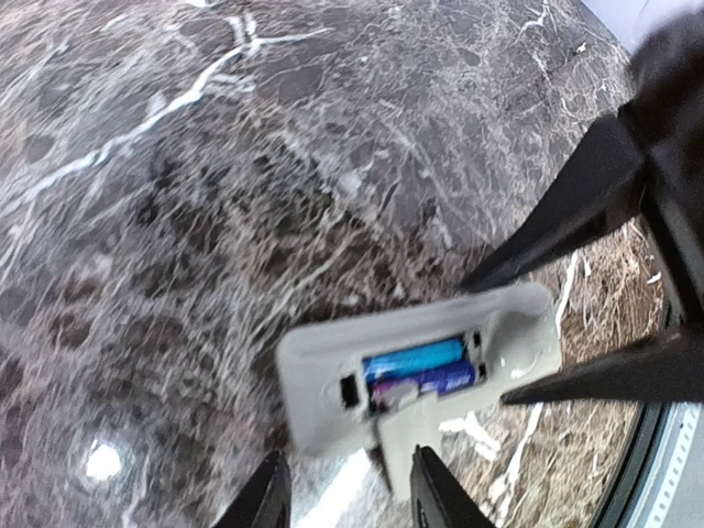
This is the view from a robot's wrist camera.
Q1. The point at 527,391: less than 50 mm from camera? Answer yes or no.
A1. No.

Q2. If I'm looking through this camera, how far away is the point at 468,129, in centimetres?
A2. That's 19.3 cm.

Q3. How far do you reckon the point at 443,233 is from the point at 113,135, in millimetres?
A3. Estimated: 157 mm.

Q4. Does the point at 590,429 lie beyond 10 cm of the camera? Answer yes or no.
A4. Yes.

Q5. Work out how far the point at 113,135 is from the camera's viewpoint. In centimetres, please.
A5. Roughly 13.7 cm.

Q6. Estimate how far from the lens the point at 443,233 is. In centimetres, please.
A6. 17.3 cm from the camera.

